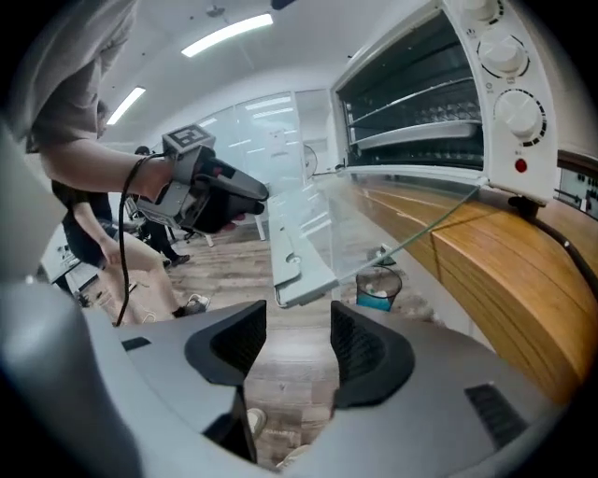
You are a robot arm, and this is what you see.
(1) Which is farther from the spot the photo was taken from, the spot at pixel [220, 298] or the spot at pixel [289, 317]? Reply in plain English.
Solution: The spot at pixel [220, 298] is further.
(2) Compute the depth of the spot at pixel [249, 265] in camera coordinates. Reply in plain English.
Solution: Somewhere near 1451 mm.
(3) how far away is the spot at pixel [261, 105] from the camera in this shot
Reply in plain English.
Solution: It's 2009 mm away.
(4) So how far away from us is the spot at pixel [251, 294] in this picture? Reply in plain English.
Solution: Around 1061 mm.
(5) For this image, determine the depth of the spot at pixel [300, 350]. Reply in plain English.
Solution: Its depth is about 636 mm.
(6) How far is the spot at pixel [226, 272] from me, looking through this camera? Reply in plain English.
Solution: I'd say 1373 mm.
